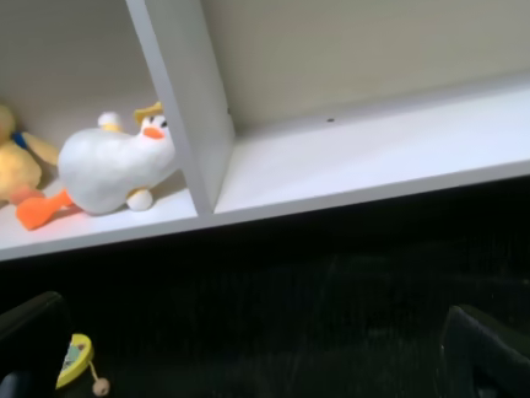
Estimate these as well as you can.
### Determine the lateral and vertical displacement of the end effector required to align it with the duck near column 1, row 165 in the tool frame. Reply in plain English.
It's 279 mm to the left and 112 mm down in the gripper's frame.

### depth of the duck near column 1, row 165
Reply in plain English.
Roughly 421 mm from the viewpoint.

